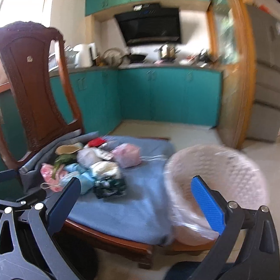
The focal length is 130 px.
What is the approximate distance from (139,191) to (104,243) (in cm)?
14.8

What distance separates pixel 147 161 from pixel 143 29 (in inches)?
75.86

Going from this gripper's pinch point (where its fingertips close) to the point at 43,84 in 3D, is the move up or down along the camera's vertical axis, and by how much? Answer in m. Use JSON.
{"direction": "up", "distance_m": 0.245}

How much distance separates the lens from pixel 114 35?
5.571 ft

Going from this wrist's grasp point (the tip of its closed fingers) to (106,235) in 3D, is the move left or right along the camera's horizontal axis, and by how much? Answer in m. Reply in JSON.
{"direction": "left", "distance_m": 0.063}

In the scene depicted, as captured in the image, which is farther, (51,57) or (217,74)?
(217,74)

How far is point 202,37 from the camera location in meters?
1.39

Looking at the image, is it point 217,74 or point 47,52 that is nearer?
point 47,52

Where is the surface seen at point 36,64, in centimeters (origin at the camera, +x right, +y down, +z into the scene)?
(-38.4, -28.3, 31.7)

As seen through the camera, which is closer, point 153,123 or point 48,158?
point 48,158

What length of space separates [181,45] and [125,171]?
202.6 centimetres

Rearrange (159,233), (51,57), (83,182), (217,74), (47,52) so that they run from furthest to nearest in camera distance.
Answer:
(217,74) > (51,57) > (47,52) > (83,182) > (159,233)

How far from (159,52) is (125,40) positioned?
0.61 m

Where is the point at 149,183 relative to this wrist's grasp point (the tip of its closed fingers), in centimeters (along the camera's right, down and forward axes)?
(2.5, 7.3, 19.3)

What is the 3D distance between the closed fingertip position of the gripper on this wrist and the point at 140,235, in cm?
15.7

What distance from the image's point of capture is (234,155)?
1.114 ft

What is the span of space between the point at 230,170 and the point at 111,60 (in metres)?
1.86

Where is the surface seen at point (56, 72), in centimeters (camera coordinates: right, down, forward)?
(-54.3, -44.1, 66.6)

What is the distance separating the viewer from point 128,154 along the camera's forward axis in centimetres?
37.3

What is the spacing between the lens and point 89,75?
1025 millimetres

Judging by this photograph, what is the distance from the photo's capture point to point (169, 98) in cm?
153.6

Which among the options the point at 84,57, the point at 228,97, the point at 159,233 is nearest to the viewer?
the point at 159,233

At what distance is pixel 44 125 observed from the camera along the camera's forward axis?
1.253 feet

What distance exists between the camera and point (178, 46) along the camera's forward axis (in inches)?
62.13

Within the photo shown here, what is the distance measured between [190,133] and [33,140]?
4.931ft

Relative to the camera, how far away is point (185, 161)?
14.02 inches

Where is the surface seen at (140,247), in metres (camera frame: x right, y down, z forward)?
(0.002, 0.199, 0.185)
